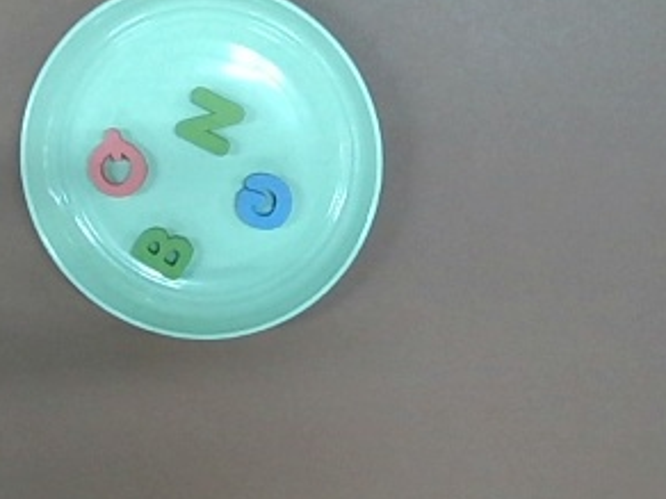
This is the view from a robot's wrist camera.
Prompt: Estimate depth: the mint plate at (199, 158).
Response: roughly 0.505 m

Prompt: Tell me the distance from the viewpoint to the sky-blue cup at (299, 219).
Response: I can't spot any sky-blue cup.

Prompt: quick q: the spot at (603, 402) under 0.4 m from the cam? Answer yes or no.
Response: no

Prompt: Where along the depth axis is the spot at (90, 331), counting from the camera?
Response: roughly 0.525 m

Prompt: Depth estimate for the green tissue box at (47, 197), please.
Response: I can't see the green tissue box here.

